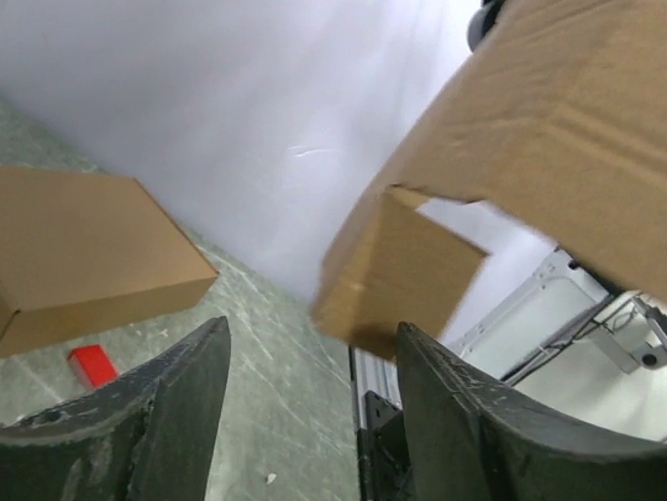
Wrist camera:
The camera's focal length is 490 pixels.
estimated 3D distance, pixel <513, 366> to pixel <360, 475> ... 9 inches
pixel <360, 475> range from camera ... 23 inches
pixel <366, 490> distance to camera ... 22 inches
distance camera to pixel <77, 42> ... 27 inches
